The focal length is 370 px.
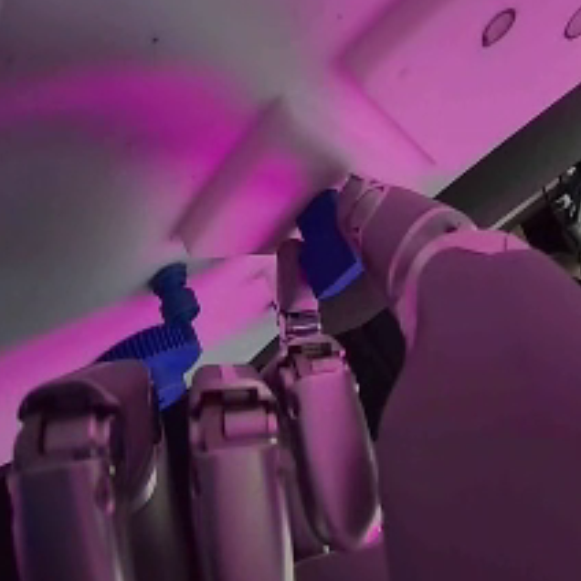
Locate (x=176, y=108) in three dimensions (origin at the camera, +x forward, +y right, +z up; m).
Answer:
(0.078, -0.026, 0.031)

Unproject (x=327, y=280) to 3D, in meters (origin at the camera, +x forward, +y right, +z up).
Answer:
(0.126, 0.012, 0.003)

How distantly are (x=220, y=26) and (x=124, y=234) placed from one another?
0.056 m

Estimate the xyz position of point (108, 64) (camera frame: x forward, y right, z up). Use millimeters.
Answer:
(60, -34, 32)

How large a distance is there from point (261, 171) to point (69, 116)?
53 millimetres

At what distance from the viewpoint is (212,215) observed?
11.1 cm

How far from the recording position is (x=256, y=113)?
92 mm

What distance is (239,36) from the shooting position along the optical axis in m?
0.071

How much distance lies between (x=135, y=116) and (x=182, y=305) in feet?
0.221

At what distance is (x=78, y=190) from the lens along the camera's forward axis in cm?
8.0

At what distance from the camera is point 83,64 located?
0.189 feet

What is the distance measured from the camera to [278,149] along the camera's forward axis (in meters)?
0.100

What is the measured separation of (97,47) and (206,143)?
0.038m

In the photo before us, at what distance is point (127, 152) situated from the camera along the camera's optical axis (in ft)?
0.263

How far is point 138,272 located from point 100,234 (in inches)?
1.09

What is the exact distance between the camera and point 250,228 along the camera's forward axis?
0.128 m

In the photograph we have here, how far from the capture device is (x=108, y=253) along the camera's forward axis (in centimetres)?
10.5
